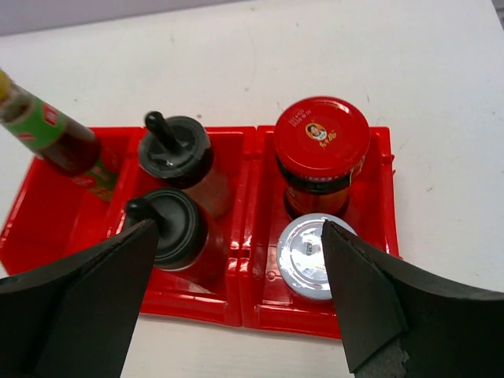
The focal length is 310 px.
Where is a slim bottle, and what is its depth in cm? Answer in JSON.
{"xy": [68, 146], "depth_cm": 27.7}
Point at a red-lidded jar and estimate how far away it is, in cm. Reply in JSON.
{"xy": [323, 137], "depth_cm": 20.9}
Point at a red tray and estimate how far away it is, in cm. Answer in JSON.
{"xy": [272, 307], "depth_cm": 25.6}
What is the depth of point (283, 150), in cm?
21.0
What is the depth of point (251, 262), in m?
0.24
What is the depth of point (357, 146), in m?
0.20
